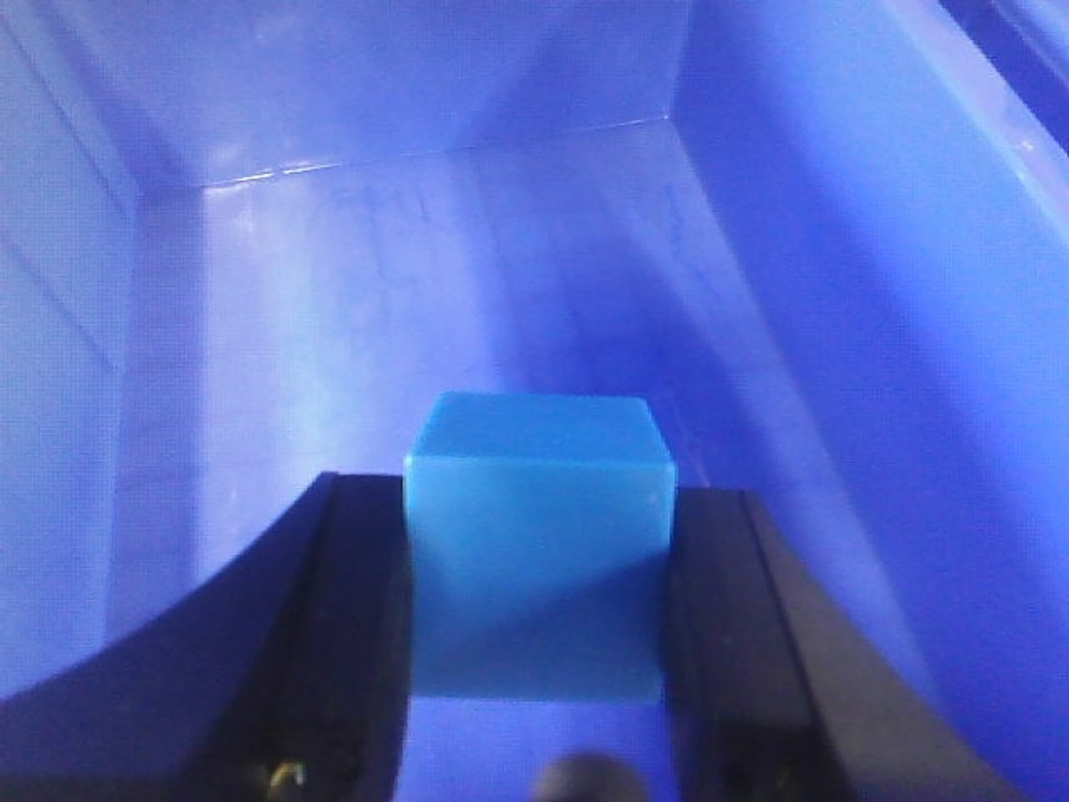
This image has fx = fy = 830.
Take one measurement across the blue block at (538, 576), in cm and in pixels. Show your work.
Real span ≈ 4.1 cm
Edge pixels: (535, 697), (543, 396)
Span in pixels = √((543 - 535)² + (697 - 396)²) = 301 px
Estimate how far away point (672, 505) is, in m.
0.100
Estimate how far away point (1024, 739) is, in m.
0.246
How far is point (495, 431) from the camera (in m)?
0.108
